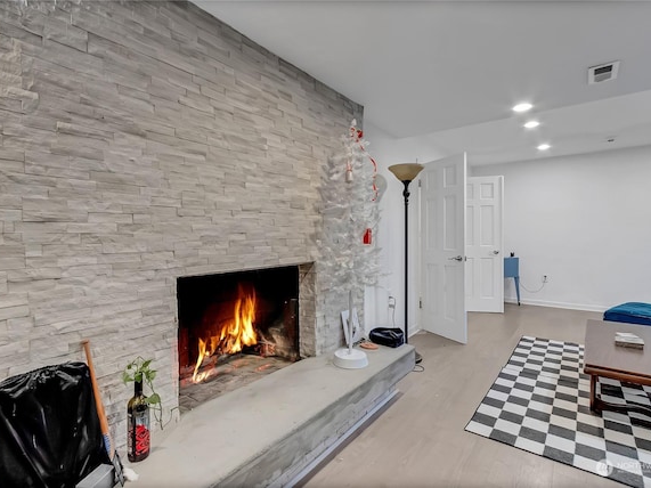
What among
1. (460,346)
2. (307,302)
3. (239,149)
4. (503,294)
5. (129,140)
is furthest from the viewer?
(503,294)

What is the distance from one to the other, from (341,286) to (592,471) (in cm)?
166

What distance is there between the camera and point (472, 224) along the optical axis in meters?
5.57

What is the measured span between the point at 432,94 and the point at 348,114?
2.19ft

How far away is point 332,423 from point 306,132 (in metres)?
1.81

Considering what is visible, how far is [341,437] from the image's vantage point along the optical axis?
2.09 m

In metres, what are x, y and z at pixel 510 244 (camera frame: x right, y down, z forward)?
(3.20, 0.01, 6.08)

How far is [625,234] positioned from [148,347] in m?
6.37

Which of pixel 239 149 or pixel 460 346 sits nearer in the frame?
pixel 239 149

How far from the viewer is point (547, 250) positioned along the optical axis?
5760mm

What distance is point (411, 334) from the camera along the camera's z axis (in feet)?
13.7

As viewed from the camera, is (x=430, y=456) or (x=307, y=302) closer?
(x=430, y=456)

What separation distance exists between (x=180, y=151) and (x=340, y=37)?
110 cm

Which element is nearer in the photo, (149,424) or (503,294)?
(149,424)

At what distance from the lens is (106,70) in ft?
4.42

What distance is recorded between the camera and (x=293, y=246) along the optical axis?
228 cm

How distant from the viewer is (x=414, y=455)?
194cm

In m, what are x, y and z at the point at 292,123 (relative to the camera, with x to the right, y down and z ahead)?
(-0.22, -0.79, 2.25)

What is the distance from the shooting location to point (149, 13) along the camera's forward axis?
149 cm

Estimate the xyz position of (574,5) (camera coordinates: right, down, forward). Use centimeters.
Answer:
(120, -115, 170)

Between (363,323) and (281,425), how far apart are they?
4.99 feet

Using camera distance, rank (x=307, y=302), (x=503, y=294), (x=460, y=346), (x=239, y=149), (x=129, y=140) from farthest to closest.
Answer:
(x=503, y=294) → (x=460, y=346) → (x=307, y=302) → (x=239, y=149) → (x=129, y=140)

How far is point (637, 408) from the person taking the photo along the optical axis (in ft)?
7.92
